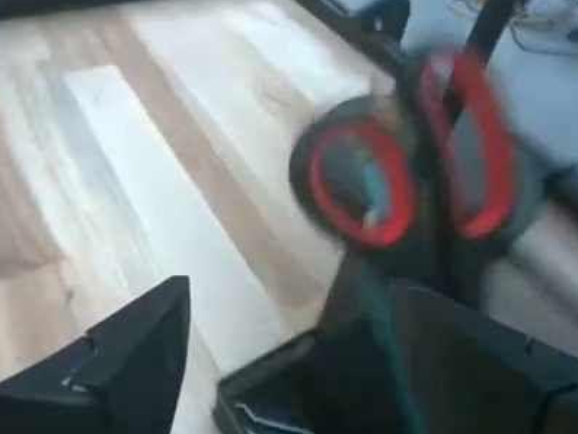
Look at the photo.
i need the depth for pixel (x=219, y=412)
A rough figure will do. Estimated at 22 centimetres.
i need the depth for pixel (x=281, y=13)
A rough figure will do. Estimated at 50 centimetres.
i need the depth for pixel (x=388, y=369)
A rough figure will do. Estimated at 19 centimetres.
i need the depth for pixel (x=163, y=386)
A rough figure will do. Estimated at 8 centimetres.
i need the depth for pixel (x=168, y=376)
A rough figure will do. Estimated at 9 centimetres.
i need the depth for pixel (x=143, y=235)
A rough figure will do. Estimated at 28 centimetres.
